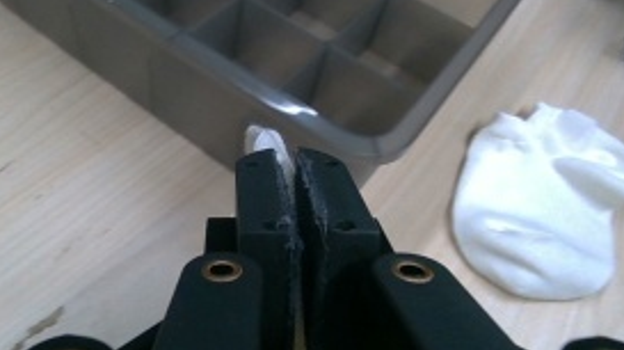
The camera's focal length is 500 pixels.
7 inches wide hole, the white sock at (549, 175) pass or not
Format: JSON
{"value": true}
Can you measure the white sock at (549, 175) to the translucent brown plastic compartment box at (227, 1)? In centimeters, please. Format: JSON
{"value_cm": 21.6}
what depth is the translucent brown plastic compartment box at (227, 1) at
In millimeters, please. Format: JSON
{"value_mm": 290}
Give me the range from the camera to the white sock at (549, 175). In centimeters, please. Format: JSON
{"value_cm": 29.3}
